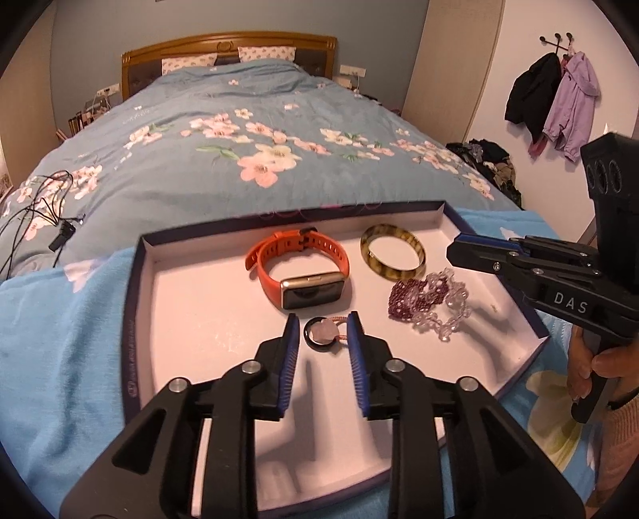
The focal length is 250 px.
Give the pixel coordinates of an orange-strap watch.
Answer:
(299, 271)

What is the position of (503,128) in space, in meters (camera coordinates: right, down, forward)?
(1.275, -0.911, 1.202)

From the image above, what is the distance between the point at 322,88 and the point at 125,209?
4.496 ft

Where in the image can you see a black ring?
(318, 337)

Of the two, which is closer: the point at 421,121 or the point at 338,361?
the point at 338,361

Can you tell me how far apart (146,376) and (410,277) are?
205 mm

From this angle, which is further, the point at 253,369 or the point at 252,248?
the point at 252,248

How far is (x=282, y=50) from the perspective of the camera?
1.324 meters

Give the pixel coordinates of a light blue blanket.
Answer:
(59, 339)

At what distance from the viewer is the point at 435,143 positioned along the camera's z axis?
839mm

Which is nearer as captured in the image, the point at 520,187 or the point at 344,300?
the point at 344,300

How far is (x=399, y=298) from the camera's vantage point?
6.82 inches

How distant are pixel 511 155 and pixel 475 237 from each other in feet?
5.699

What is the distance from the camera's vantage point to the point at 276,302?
16.1 cm

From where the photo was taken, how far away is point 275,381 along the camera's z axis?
7.4cm

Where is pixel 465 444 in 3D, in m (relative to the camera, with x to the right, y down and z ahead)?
(0.039, 0.051, 0.044)

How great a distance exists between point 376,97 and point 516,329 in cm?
251.4

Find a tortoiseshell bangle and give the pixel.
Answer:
(393, 256)

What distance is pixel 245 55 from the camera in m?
1.285

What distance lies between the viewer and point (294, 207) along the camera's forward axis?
369 millimetres

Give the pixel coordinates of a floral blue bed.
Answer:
[247, 132]

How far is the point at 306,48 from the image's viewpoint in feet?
4.679
